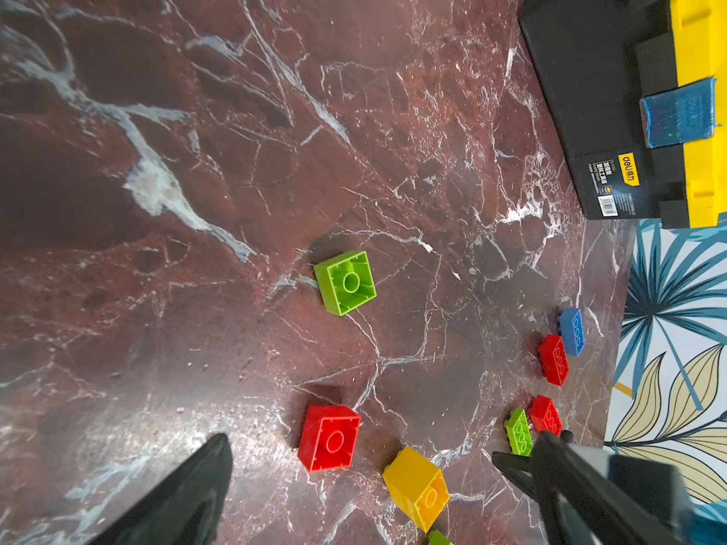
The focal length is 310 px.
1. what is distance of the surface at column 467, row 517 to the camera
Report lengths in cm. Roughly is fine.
Maybe 34 cm.
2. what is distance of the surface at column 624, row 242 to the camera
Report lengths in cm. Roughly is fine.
Maybe 67 cm.
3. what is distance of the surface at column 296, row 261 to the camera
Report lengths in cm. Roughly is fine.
Maybe 21 cm.
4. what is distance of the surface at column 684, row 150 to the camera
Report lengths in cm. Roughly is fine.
Maybe 33 cm.
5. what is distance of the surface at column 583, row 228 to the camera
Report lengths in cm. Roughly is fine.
Maybe 51 cm.
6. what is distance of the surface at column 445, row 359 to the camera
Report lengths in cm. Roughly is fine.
Maybe 30 cm.
